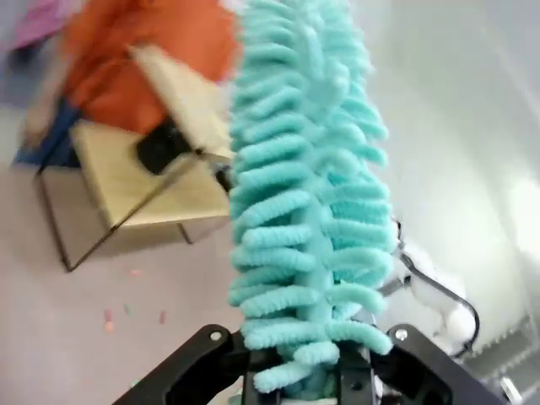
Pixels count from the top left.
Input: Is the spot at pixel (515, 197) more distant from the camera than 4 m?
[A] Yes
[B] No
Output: [B] No
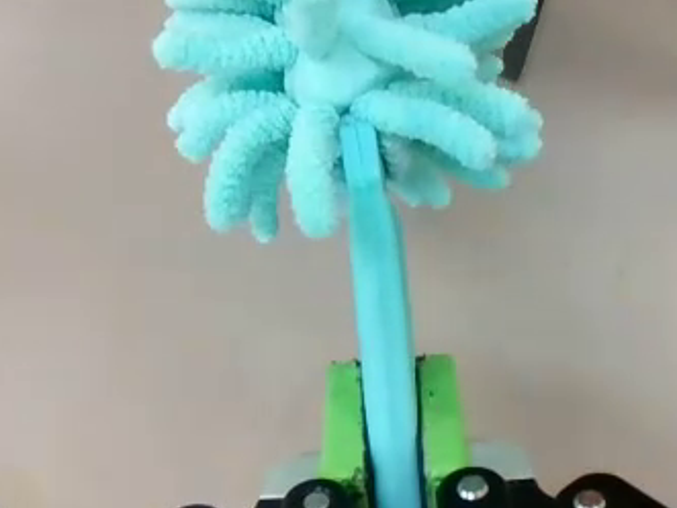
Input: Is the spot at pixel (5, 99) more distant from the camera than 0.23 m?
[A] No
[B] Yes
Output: [B] Yes
